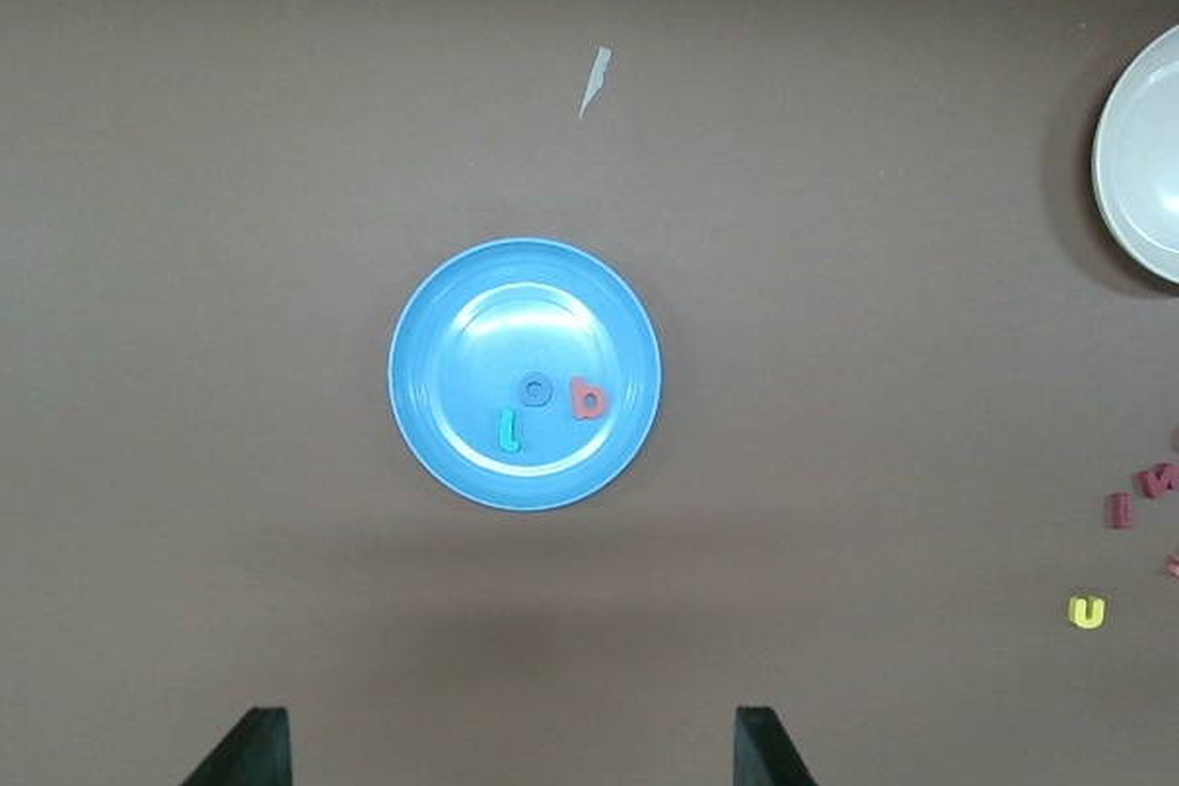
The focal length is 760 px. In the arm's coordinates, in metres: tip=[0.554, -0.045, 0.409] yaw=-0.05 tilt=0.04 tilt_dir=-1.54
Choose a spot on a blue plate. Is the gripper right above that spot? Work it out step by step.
Blue plate: pixel (456, 343)
Going straight down, the gripper lands at: (547, 453)
Offset right in the picture ≈ -0.066 m
Offset up in the picture ≈ 0.084 m
Picture right, in the arm's axes = (cos(yaw), sin(yaw)) = (cos(-0.05), sin(-0.05)) = (0.999, -0.050)
Picture up, in the arm's axes = (-sin(yaw), cos(yaw)) = (0.050, 0.999)
Move = offset right × picture right + offset up × picture up = -0.066 × (0.999, -0.050) + 0.084 × (0.050, 0.999) = (-0.062, 0.087) m
Target = tip + move = (0.554, -0.045) + (-0.062, 0.087) = (0.492, 0.042) m
Length of the move = √((-0.062)² + 0.087²) = 0.107 m
Lined up (within 0.02 m)? 0.107 ≥ 0.02, so no
